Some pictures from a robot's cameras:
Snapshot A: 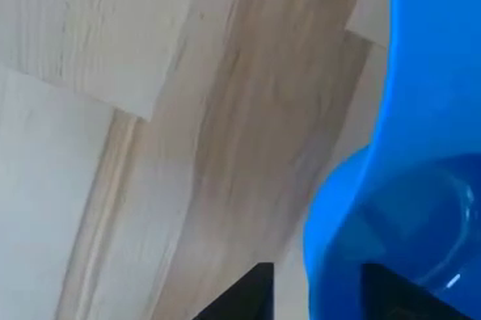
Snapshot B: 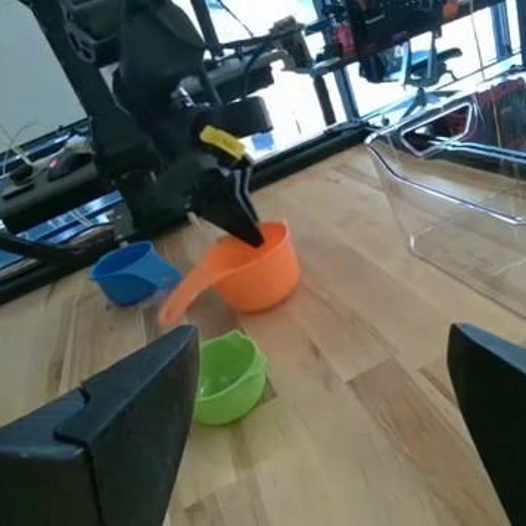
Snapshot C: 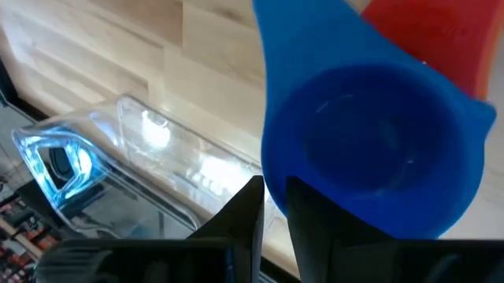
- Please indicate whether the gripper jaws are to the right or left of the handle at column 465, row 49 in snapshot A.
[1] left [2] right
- 1
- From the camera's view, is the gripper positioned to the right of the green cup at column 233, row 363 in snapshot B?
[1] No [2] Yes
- 2
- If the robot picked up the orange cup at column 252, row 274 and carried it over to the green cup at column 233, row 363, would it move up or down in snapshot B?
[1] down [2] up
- 1
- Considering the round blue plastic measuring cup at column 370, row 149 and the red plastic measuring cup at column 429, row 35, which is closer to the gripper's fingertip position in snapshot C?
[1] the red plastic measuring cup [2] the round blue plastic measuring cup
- 2
